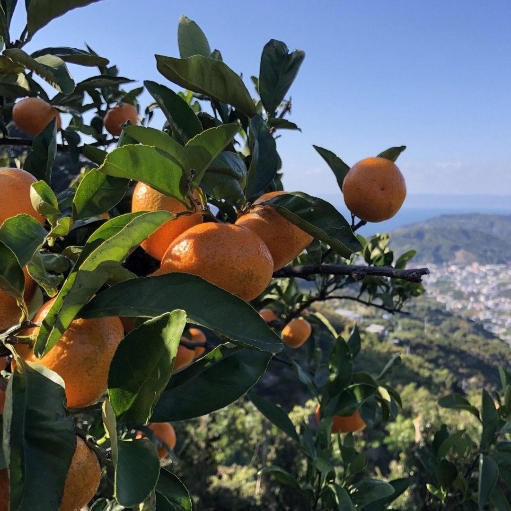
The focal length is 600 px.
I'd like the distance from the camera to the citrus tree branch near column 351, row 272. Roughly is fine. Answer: 43 centimeters
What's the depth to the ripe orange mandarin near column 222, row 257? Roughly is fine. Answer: 38 centimeters
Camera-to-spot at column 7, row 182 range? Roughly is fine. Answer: 41 centimeters
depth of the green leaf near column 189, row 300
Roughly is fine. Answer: 34 centimeters
